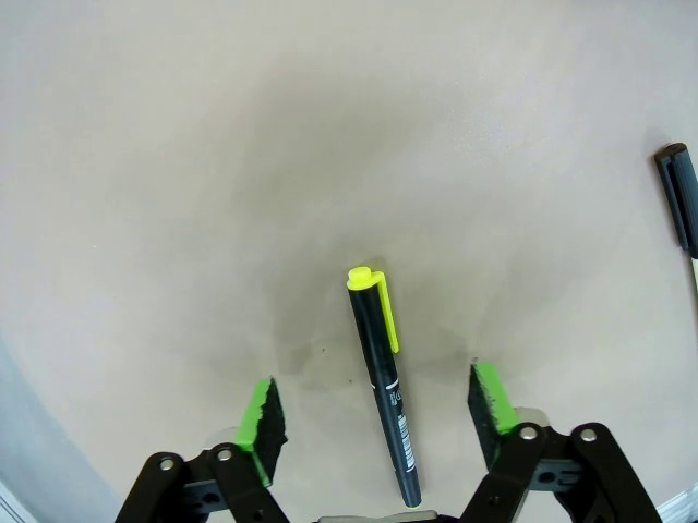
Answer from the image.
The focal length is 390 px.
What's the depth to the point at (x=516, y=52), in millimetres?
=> The point at (x=516, y=52) sits about 114 millimetres away.
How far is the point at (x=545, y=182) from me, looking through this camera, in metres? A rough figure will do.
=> That's 0.13 metres.
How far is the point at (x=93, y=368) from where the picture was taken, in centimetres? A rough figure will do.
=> Roughly 17 centimetres.
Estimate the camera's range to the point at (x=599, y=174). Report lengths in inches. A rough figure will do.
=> Maybe 5 inches.
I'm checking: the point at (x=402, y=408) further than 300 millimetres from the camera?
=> Nope.
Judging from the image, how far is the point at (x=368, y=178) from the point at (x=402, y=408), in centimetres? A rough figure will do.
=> I'd say 9 centimetres.
